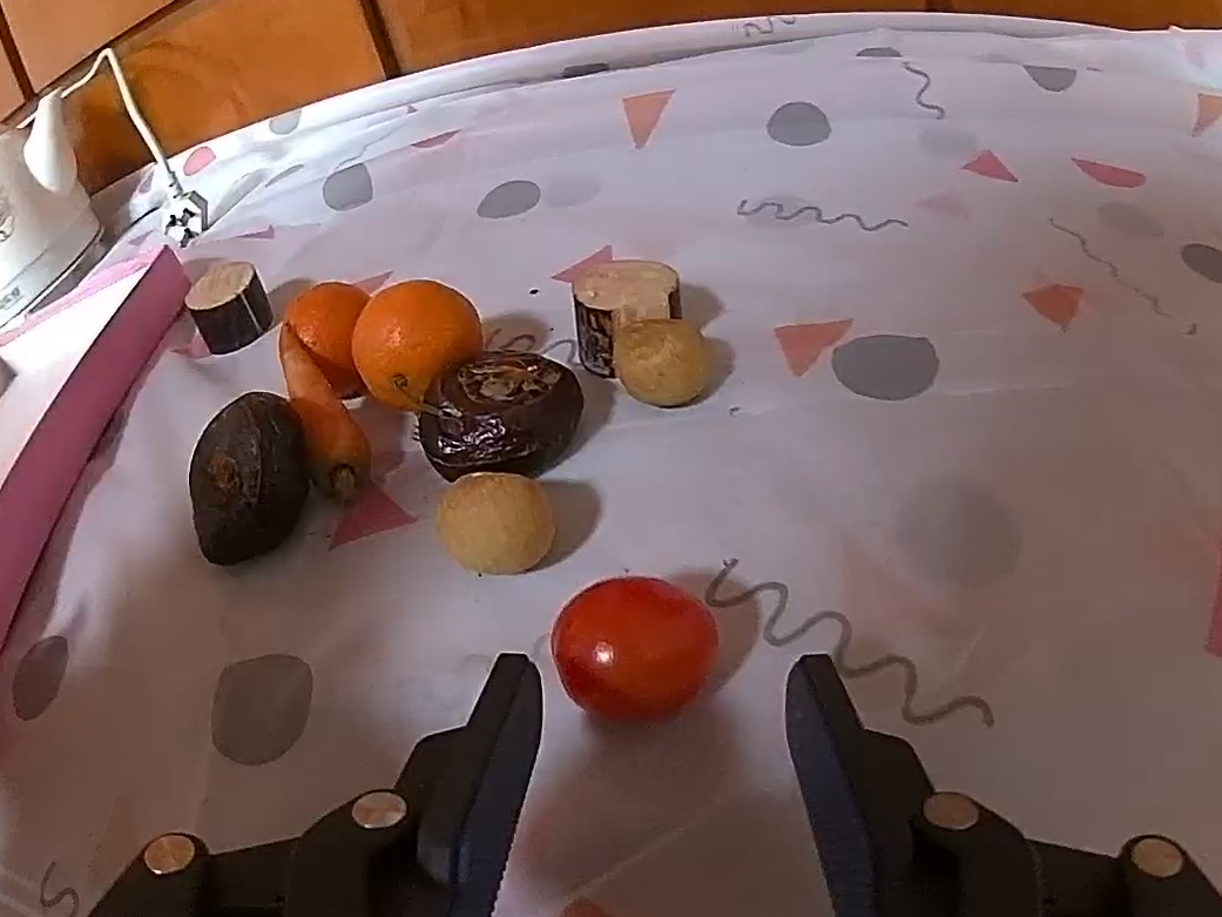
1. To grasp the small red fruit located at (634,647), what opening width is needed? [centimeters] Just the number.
3.1
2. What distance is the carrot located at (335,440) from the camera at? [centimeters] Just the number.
19.0
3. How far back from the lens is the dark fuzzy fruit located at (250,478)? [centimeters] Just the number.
17.1
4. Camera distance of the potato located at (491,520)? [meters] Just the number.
0.158
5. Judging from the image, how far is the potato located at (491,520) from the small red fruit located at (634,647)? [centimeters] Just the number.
5.0
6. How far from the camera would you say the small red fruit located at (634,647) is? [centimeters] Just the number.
12.6
